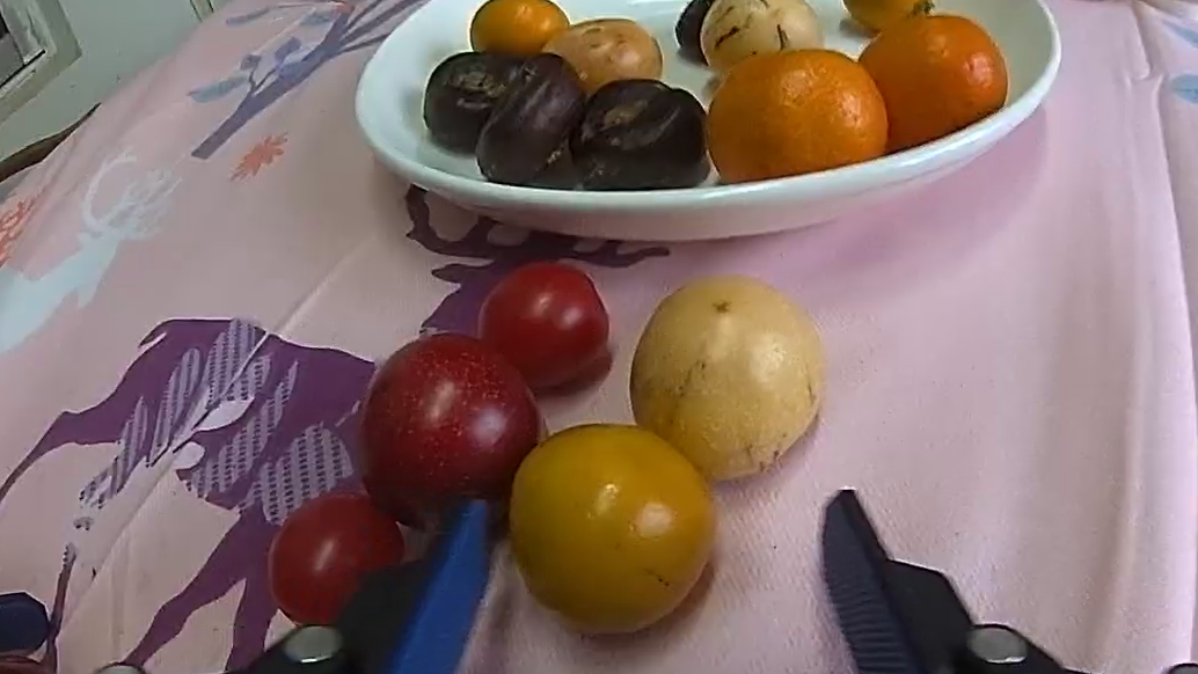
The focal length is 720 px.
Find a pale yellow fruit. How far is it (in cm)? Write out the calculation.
Pixel: (728, 376)
Endpoints: (654, 313), (804, 434)
Size in the image = sqrt((804 - 654)**2 + (434 - 313)**2) = 193 px
True size ~ 3.8 cm
Depth = focal length * true size / size in the image = 720 * 3.8 / 193 = 14.2 cm
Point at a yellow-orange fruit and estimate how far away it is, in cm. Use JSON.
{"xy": [612, 527], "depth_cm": 11.2}
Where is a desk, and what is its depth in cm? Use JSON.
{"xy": [1177, 348], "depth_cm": 14.7}
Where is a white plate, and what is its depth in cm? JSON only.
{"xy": [1032, 81], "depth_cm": 18.0}
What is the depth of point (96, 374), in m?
0.203
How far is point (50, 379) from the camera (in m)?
0.206
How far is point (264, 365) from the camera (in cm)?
19.3
